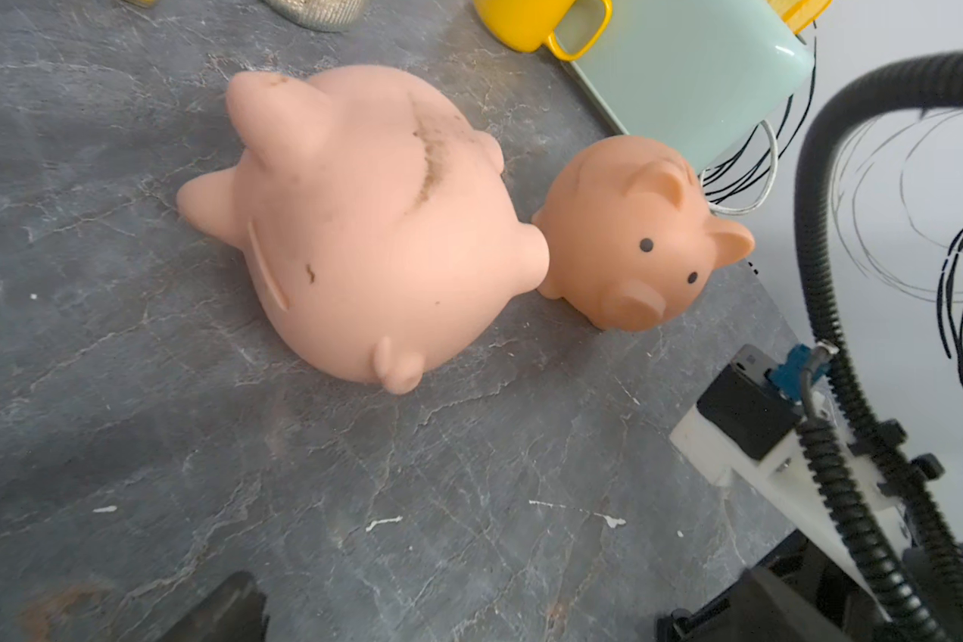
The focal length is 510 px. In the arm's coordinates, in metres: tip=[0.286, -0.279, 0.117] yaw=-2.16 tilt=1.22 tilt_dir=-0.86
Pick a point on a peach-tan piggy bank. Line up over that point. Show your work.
Peach-tan piggy bank: pixel (362, 207)
Where the gripper would land: (293, 638)
Offset right in the image ~ -0.033 m (measured parallel to the ground, though from here the point appears right of the landing spot)
Offset up in the image ~ 0.094 m
Image right, in the arm's axes = (cos(yaw), sin(yaw)) = (cos(-2.16), sin(-2.16)) = (-0.556, -0.831)
Image up, in the arm's axes = (-sin(yaw), cos(yaw)) = (0.831, -0.556)
Move = offset right * image right + offset up * image up = -0.033 * (-0.556, -0.831) + 0.094 * (0.831, -0.556) = (0.096, -0.025) m
New position = tip + move = (0.286, -0.279) + (0.096, -0.025) = (0.382, -0.304) m
Distance to move = sqrt(0.096**2 + (-0.025)**2) = 0.099 m
Lined up already (within 0.02 m)? 0.099 >= 0.02, so no
